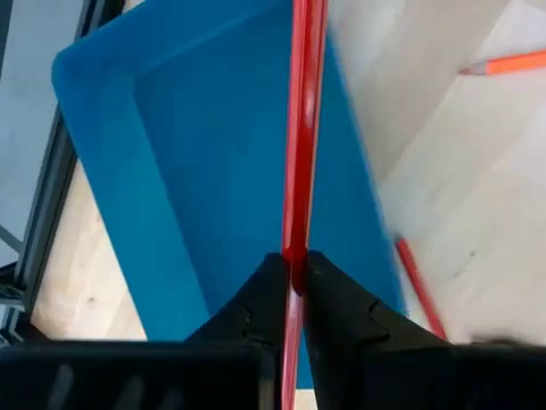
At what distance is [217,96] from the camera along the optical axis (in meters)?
0.274

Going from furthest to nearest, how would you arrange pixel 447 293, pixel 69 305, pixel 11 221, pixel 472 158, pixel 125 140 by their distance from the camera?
pixel 11 221 → pixel 69 305 → pixel 125 140 → pixel 447 293 → pixel 472 158

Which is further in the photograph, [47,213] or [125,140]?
[47,213]

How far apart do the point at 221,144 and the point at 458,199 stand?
6.66 inches

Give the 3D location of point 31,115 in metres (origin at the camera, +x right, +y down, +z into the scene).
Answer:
(-0.947, -0.350, 1.396)

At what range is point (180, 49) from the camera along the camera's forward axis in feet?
0.897

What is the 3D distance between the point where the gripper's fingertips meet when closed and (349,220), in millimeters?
161

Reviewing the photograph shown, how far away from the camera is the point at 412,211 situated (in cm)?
24.9

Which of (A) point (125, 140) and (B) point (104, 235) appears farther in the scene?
(B) point (104, 235)

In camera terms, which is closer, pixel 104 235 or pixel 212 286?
pixel 212 286

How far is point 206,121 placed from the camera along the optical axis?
28.1cm

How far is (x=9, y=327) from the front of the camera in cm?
37.5

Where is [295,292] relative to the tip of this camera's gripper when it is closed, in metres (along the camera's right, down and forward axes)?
(0.000, 0.002, -0.013)

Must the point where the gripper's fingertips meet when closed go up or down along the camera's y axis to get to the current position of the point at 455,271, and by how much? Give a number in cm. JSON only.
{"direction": "down", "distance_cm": 2.4}

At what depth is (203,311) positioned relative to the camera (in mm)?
308

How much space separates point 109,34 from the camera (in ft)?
0.766

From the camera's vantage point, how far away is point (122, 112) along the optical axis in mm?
283

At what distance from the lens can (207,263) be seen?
1.002 feet

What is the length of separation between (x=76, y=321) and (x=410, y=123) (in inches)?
14.58

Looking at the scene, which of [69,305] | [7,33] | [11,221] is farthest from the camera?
[11,221]

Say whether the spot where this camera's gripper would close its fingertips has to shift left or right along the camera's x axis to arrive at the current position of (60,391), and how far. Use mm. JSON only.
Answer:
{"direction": "left", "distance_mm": 26}

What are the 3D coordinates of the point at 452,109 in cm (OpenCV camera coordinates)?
(10.9, -5.8, 22.8)

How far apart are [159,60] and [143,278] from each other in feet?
0.541

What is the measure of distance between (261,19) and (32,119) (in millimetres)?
1493

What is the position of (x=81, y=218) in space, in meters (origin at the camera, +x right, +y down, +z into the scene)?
(-0.187, 0.013, 0.349)

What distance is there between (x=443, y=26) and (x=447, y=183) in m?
0.094

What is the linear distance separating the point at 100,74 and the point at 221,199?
12.9 cm
